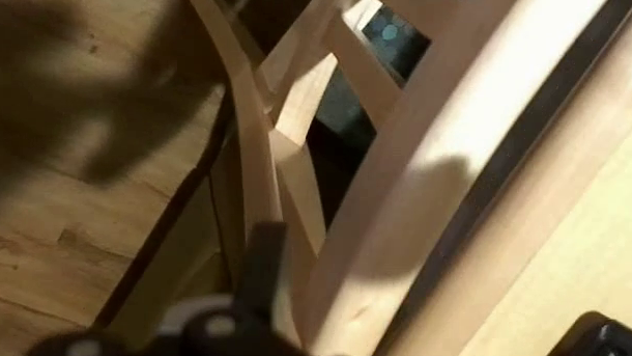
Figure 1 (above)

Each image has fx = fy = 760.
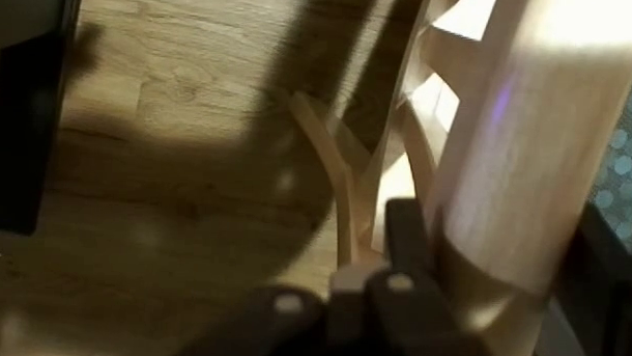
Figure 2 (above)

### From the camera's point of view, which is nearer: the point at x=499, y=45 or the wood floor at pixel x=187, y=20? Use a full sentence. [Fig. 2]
In the comparison between the point at x=499, y=45 and the wood floor at pixel x=187, y=20, the closer to the camera is the point at x=499, y=45.

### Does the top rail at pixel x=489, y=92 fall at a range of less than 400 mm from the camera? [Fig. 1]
Yes.

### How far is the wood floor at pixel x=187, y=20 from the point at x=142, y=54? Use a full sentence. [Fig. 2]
Taking depth into account, the wood floor at pixel x=187, y=20 and the point at x=142, y=54 are 75 mm apart.

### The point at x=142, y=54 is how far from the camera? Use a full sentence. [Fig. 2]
Along the camera's viewing axis, the point at x=142, y=54 is 1009 mm out.

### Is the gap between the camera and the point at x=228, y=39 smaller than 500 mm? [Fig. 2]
No.

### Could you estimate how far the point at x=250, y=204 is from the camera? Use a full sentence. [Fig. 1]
The distance from the camera to the point at x=250, y=204 comes out to 467 mm.

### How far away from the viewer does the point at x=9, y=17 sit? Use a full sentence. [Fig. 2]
The depth of the point at x=9, y=17 is 736 mm.

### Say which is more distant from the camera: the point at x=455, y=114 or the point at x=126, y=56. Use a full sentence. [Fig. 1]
Looking at the point at x=455, y=114 and the point at x=126, y=56, the one further back is the point at x=126, y=56.

